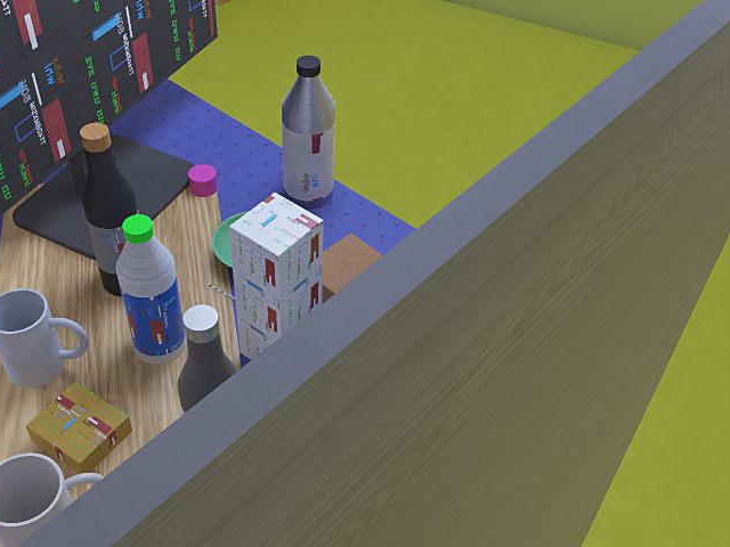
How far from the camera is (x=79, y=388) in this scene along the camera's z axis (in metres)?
0.949

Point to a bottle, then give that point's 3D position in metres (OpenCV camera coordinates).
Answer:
(308, 138), at (-0.072, -0.173, 1.123)

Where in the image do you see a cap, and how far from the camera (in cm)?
(203,180), 119.9 cm

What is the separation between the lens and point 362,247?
104.1 centimetres

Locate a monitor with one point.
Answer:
[16,107]

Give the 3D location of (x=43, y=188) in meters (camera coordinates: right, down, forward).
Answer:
(-0.443, -0.117, 1.200)

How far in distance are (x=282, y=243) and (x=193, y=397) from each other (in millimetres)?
175

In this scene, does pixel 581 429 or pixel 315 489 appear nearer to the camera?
pixel 315 489

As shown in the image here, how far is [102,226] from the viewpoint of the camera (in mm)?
997

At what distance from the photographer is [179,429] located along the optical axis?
0.285 m

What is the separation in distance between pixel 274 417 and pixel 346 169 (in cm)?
224.5

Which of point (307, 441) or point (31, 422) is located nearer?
point (307, 441)

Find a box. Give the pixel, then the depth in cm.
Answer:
(275,270), 87.5 cm

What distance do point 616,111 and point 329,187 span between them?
80.1cm

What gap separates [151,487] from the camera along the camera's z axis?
0.886ft

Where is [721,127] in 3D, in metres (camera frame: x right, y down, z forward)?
(0.242, -0.099, 0.604)

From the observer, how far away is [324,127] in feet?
3.672

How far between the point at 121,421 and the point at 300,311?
0.728 ft

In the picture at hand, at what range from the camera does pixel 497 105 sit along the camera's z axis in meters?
2.764

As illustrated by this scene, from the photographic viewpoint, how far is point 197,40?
4.152ft
